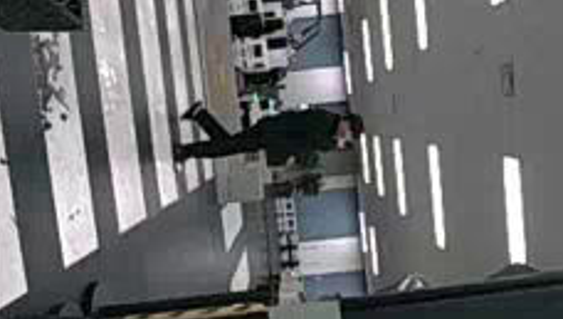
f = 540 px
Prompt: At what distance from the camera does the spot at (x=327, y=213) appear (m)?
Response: 14.44 m.

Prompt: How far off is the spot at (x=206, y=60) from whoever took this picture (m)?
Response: 6.77 m.

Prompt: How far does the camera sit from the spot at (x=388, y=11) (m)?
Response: 8.24 m.

